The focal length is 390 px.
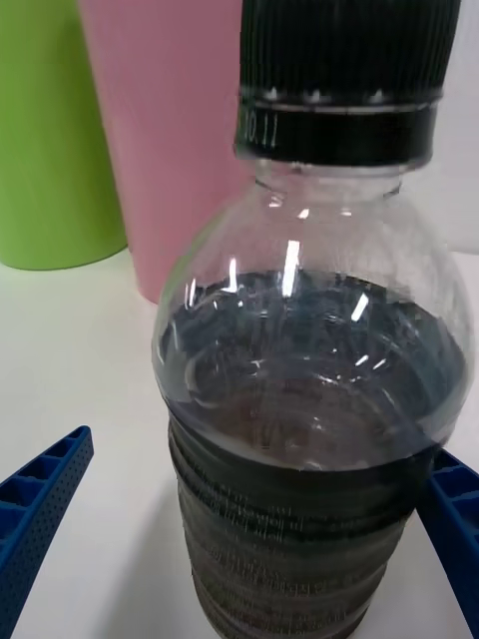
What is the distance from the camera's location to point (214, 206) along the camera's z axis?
0.247 m

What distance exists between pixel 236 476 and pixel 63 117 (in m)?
0.333

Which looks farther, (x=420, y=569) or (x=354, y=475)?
(x=420, y=569)

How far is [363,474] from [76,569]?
14.5 centimetres

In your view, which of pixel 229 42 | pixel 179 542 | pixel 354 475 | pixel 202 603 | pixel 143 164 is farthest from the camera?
pixel 143 164

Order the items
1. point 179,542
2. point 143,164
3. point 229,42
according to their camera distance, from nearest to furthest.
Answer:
point 179,542, point 229,42, point 143,164

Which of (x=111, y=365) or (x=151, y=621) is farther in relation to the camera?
(x=111, y=365)

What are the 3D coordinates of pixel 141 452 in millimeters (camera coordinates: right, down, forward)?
(-49, 68, 205)

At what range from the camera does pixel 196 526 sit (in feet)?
0.335

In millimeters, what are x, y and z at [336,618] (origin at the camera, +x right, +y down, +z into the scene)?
(29, 85, 111)

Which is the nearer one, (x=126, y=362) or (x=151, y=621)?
(x=151, y=621)

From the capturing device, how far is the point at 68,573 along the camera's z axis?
158 millimetres

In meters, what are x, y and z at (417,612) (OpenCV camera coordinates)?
(0.068, 0.109, 0.145)

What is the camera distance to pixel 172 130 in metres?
0.223

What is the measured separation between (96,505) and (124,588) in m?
0.040

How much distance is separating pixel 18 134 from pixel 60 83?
0.166 feet

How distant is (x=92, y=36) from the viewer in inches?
8.50

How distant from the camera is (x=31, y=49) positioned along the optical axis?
0.907 ft

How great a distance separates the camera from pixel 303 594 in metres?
0.096

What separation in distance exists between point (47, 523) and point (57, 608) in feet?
0.246

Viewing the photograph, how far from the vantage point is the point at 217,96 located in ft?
0.694

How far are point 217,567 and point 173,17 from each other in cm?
23.3

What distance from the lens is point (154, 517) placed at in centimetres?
17.7
